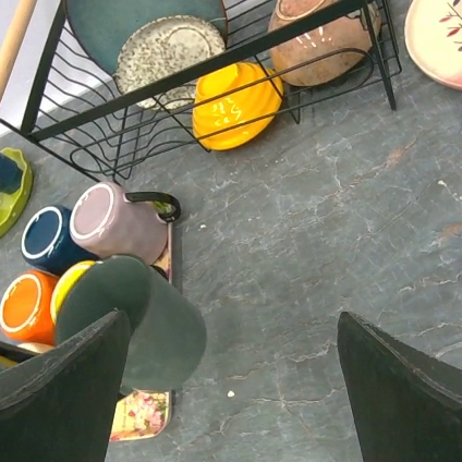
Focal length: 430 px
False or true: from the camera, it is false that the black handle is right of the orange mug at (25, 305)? false
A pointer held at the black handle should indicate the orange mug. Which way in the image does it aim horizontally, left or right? left
